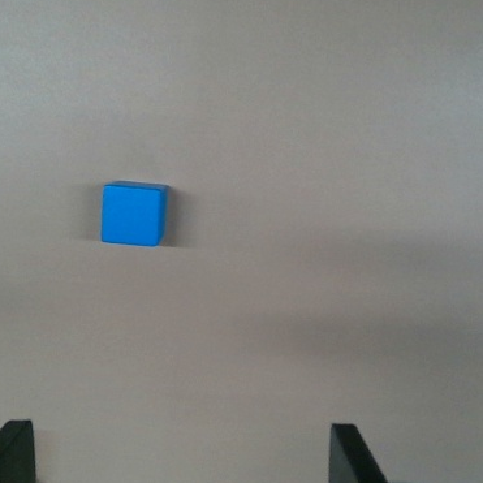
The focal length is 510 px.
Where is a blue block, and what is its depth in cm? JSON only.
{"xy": [132, 205], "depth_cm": 42.3}
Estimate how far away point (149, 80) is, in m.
0.45
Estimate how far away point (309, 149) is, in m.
0.46
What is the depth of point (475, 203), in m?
0.47
